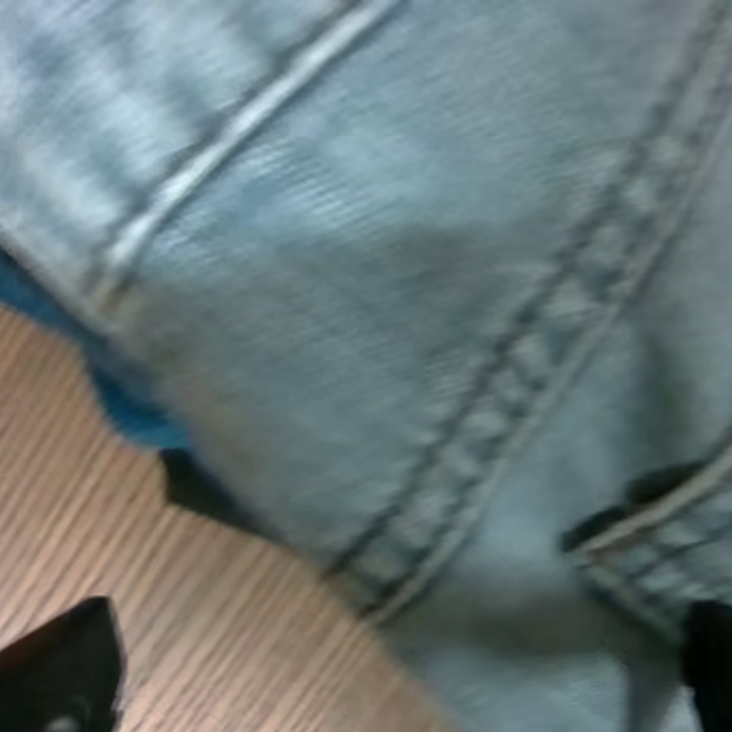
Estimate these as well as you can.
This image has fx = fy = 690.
Q: How big a vertical shift, in the gripper's frame, aims the gripper at the shorts located at (x=596, y=256) (cm)? A rough figure will do.
A: Approximately 5 cm up.
Q: Exercise: find the lateral displacement from the fingertips to the shorts located at (x=596, y=256). (Unit: cm) A rough figure will do.
A: Looks like 2 cm right.
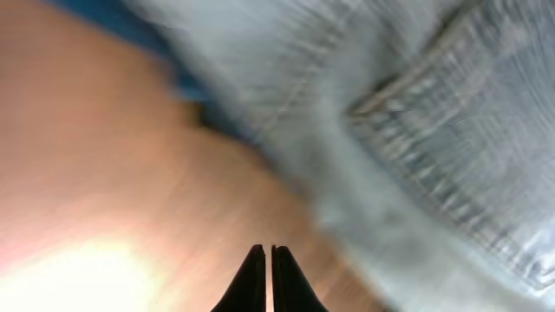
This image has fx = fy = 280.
Q: How big a vertical shift, in the gripper's frame, aims the gripper at the light blue denim shorts located at (x=433, y=121) (cm)? A rough figure will do.
A: Approximately 4 cm up.
Q: Exercise: find the lateral displacement from the fingertips to the light blue denim shorts located at (x=433, y=121). (Unit: cm) A rough figure will do.
A: Looks like 5 cm right.
